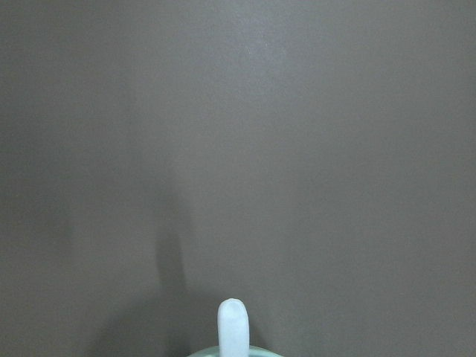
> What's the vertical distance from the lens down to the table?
It's 259 mm up.
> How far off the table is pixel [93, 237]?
It's 0 mm up.
